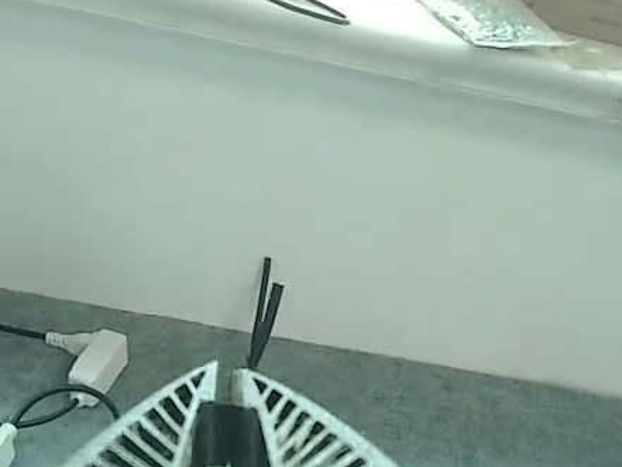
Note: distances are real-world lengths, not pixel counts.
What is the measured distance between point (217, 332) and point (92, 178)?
0.158 metres

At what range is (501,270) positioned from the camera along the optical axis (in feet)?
1.541

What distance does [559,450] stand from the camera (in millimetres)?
481

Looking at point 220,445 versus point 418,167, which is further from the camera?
point 418,167

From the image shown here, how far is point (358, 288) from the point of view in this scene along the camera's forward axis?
1.600ft

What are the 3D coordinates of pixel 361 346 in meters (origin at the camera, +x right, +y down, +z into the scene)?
(0.042, 0.093, 0.521)

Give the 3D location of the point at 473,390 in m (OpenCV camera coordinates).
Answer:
(0.131, 0.126, 0.515)

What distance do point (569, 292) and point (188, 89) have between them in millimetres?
310

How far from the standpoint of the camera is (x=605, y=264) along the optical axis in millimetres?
462

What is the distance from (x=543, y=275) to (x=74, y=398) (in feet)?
1.126

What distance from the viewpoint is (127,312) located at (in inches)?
20.14

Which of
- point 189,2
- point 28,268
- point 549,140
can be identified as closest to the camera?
point 189,2

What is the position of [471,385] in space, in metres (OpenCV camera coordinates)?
(0.130, 0.124, 0.517)

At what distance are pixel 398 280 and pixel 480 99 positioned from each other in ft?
0.489

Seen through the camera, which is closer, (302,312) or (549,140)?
(549,140)

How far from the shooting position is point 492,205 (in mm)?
439

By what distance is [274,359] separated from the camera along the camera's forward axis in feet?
1.638

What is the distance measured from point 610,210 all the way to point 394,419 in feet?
0.688

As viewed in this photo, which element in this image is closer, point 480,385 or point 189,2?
point 189,2

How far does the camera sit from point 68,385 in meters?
0.420

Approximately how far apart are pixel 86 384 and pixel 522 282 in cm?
31.8

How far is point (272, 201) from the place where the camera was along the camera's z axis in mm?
447

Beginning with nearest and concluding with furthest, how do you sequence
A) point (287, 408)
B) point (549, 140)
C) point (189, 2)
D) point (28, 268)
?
point (287, 408) < point (189, 2) < point (549, 140) < point (28, 268)
